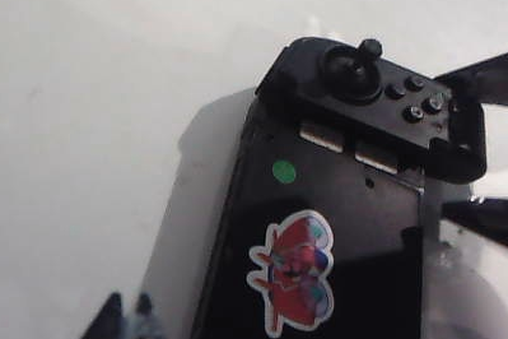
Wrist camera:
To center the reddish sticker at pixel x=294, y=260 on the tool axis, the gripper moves 5.0 centimeters right and 8.4 centimeters down.
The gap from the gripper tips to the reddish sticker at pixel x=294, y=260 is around 13.5 centimeters.
